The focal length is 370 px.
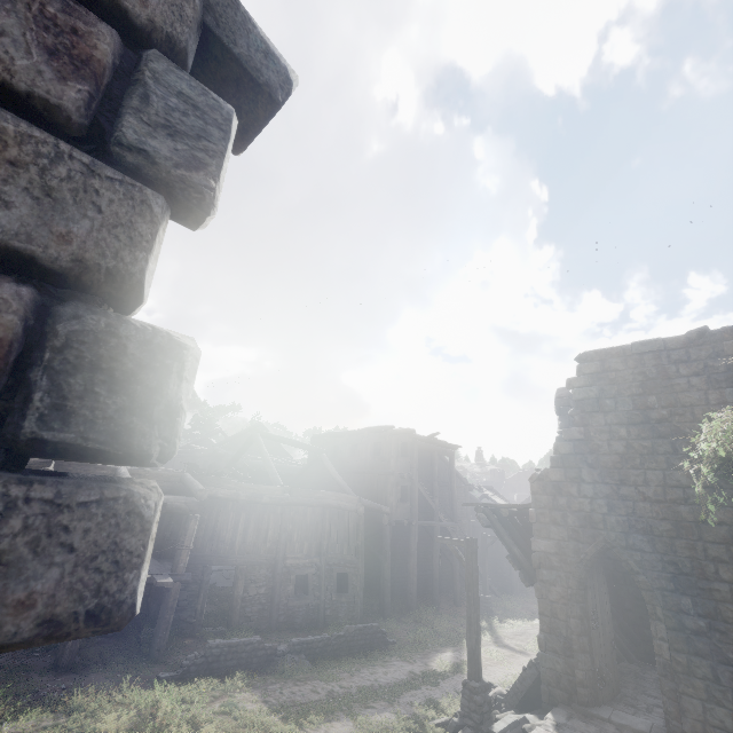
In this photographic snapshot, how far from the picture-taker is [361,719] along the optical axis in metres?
9.34

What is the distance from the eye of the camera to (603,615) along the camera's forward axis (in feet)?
34.7

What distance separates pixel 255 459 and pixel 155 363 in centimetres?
3753

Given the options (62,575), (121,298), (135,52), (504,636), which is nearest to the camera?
(62,575)

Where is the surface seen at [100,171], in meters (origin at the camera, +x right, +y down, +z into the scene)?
(-0.72, -0.53, 0.99)

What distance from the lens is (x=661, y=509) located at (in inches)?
378

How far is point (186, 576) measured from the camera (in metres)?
12.2

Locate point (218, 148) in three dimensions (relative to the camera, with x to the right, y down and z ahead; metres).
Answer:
(-0.51, -0.76, 1.27)

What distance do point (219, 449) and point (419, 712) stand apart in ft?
88.2

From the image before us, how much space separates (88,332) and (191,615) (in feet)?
56.3

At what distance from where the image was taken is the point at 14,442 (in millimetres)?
790

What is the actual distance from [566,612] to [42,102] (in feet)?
44.8

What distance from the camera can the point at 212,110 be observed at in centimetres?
128

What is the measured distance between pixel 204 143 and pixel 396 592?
2753 centimetres

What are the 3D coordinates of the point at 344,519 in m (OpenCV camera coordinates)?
(-1.19, 8.12, 19.45)

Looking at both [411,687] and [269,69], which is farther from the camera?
[411,687]

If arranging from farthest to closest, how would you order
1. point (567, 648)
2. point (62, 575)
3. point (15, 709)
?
point (567, 648) > point (15, 709) > point (62, 575)

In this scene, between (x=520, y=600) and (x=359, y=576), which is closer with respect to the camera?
(x=359, y=576)

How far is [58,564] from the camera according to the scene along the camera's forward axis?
2.62 ft

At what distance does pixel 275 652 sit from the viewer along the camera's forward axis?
40.2 feet

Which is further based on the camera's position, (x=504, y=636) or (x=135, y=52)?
(x=504, y=636)

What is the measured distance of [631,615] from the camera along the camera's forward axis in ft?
44.2

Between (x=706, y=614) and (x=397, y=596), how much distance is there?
18.6 m
